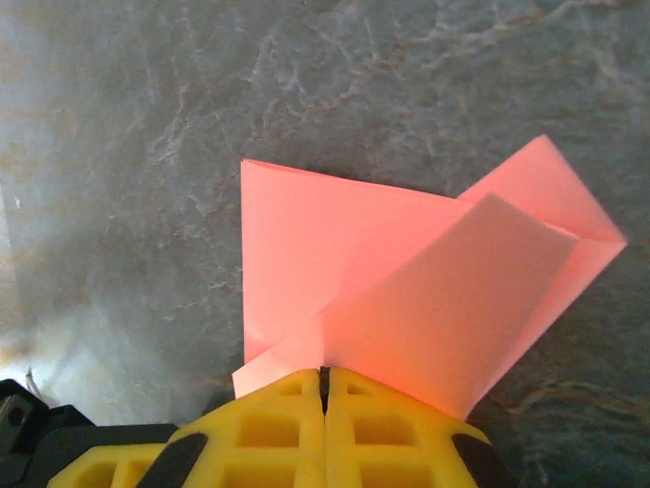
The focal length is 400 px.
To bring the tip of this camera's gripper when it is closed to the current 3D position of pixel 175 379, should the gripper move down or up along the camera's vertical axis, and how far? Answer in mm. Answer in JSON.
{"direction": "down", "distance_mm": 25}

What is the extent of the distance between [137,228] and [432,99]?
15.2 cm

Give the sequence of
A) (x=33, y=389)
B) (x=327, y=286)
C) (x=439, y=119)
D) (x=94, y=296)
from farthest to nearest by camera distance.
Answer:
(x=33, y=389) > (x=94, y=296) > (x=327, y=286) > (x=439, y=119)

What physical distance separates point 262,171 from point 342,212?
1.19 inches

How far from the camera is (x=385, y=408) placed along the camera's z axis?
0.072 m

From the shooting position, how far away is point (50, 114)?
26.6cm

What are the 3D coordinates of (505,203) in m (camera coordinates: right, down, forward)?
(0.027, -0.006, 0.061)

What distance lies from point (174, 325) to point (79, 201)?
0.440 feet

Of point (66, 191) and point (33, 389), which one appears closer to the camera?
point (66, 191)

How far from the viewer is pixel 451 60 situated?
6.5 cm

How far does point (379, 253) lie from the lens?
7.8 cm

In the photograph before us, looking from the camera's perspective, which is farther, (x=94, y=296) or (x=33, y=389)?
(x=33, y=389)

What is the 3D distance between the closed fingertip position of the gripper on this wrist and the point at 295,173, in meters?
0.052

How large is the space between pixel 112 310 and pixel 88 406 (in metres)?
0.139

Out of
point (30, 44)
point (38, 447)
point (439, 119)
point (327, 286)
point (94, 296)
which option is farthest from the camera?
point (30, 44)

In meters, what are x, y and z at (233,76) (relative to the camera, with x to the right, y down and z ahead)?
(-0.027, -0.045, 0.109)

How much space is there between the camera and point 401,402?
74mm

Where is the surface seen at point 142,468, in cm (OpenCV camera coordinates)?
(-5.4, 6.6, 11.4)

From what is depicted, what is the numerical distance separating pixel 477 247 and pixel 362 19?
0.160ft

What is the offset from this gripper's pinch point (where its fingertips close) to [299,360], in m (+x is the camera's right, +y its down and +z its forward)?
(-0.008, -0.005, 0.008)

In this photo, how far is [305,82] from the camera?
3.53 inches

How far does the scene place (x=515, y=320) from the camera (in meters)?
0.063

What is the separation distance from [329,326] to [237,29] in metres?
0.081

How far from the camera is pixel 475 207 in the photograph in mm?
64

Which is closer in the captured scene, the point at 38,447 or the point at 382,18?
the point at 382,18

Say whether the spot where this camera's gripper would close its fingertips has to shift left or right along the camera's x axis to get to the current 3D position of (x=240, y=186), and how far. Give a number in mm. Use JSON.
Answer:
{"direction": "left", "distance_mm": 26}

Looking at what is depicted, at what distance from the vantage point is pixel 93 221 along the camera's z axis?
22.5cm
